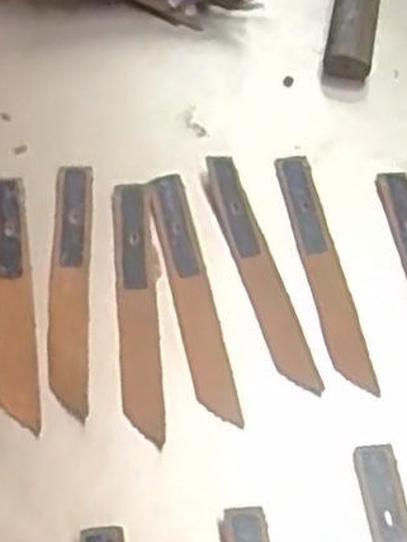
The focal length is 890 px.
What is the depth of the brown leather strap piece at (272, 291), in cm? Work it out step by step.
Edges: (211, 156), (305, 389)
True span ≈ 11.3 cm
Span in pixels = √((305 - 211)² + (389 - 156)²) = 251 px
Depth = focal length × true span / span in pixels = 890 × 11.3 / 251 = 40.1 cm
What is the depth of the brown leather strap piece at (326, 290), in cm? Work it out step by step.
Edges: (289, 156), (358, 386)
True span ≈ 11.0 cm
Span in pixels = √((358 - 289)² + (386 - 156)²) = 240 px
Depth = focal length × true span / span in pixels = 890 × 11.0 / 240 = 40.8 cm
